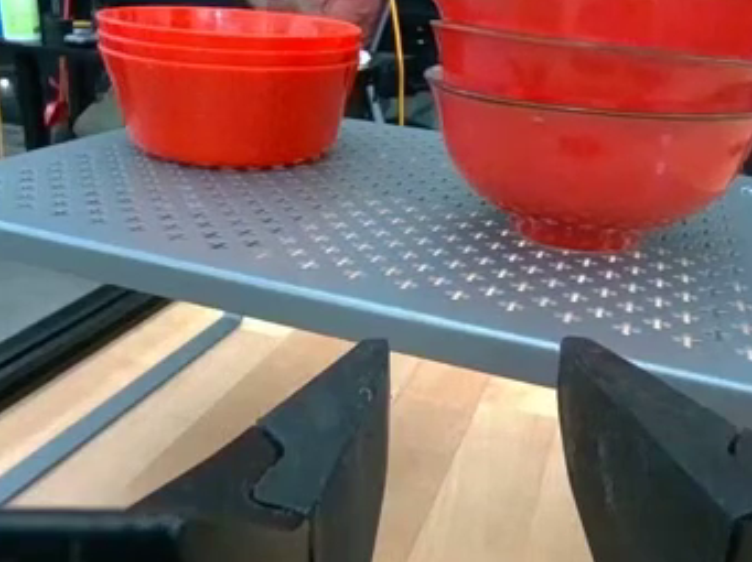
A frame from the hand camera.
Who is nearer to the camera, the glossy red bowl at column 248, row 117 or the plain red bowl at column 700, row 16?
plain red bowl

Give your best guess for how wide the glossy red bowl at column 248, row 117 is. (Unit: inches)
1.8

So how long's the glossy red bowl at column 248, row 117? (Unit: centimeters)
10.0

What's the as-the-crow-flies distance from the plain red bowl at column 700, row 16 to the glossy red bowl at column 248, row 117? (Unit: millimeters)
195

